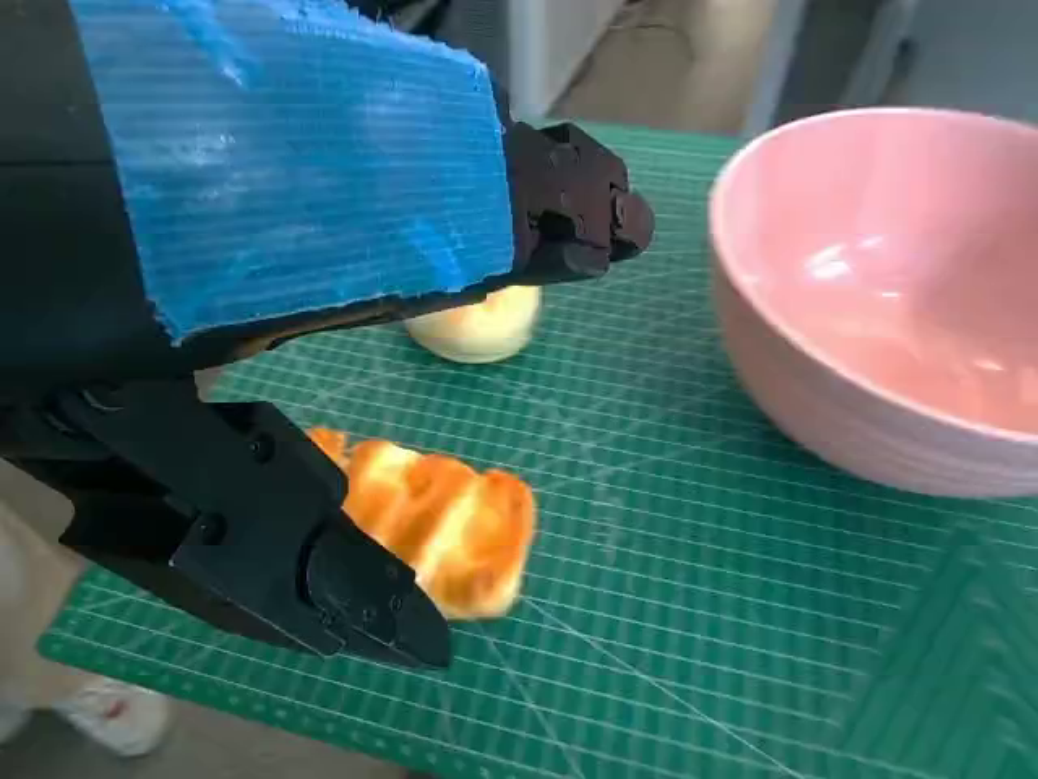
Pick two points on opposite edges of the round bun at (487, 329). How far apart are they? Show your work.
Physical size ≈ 6.0 cm
Edges: (426, 349), (539, 313)
Apparent size = √((539 − 426)² + (349 − 313)²) = 119 px
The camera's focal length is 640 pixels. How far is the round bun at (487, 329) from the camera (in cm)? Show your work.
Distance = focal length × physical size ÷ apparent size = 640 × 6.0 ÷ 119 = 32.3 cm
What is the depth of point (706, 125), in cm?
171.1
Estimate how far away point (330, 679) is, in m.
0.235
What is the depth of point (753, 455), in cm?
29.2
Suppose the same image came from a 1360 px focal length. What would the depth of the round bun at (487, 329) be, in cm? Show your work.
Distance = focal length × physical size ÷ apparent size = 1360 × 6.0 ÷ 119 = 68.6 cm
